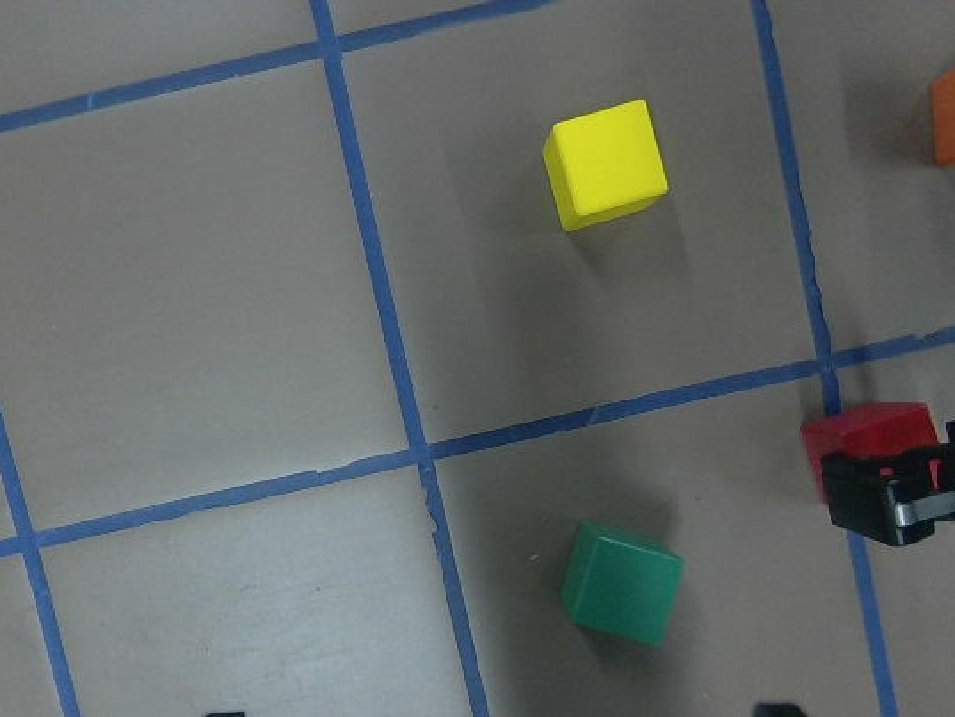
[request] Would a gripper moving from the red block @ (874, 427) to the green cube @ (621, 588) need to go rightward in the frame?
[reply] No.
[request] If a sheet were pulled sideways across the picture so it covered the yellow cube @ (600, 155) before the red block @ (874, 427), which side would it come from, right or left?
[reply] Left.
